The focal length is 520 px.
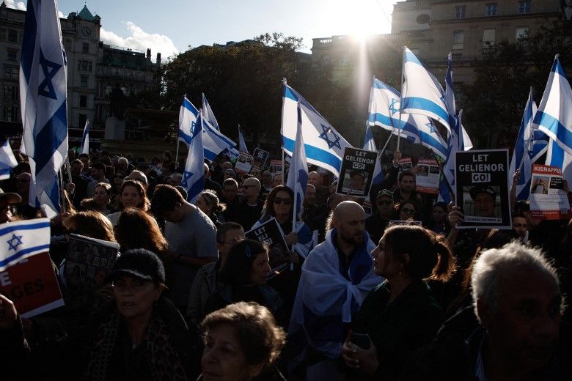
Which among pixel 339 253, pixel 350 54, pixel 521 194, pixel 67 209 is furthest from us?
pixel 350 54

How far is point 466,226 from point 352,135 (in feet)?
122

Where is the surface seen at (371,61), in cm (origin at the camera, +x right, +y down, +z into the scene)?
(642, -964, 3896)

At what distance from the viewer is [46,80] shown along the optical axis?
14.4ft

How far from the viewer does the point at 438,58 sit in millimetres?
48869

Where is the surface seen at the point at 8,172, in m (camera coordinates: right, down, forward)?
(-1.54, -0.10, 2.94)

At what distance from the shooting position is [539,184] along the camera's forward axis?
6977 millimetres

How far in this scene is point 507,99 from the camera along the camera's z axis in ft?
108

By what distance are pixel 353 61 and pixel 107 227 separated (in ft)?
131

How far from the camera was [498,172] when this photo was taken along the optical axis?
469cm

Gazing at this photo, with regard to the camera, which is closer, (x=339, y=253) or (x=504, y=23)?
(x=339, y=253)

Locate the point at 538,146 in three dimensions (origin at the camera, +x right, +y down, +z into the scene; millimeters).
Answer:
(4673, -821, 9456)

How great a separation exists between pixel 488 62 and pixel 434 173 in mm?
27935

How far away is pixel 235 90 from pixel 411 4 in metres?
29.3

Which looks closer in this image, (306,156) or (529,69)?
(306,156)

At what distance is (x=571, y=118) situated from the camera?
8.06 m

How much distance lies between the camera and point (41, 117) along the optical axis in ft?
14.1

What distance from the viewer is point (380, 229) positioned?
6496 mm

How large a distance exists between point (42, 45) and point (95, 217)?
1.72 metres

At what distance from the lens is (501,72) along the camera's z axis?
3303 cm

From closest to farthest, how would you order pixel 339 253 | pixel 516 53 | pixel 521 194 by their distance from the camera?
pixel 339 253, pixel 521 194, pixel 516 53

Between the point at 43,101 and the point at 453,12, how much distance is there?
166 ft
